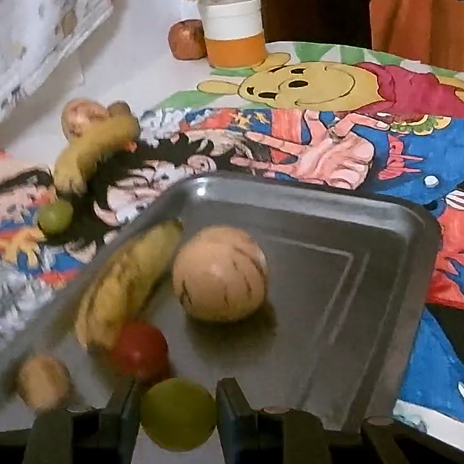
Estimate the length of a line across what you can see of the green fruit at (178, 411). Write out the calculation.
True span: about 2.2 cm
Opposite edges: (178, 377), (178, 452)
Apparent span = 452 - 377 = 75 px
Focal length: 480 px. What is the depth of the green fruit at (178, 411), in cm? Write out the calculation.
Distance = focal length * true span / apparent span = 480 * 2.2 / 75 = 14.1 cm
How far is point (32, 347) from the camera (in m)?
0.271
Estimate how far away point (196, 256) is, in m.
0.249
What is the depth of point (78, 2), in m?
0.501
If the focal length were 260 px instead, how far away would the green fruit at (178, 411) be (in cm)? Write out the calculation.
Distance = focal length * true span / apparent span = 260 * 2.2 / 75 = 7.6 cm
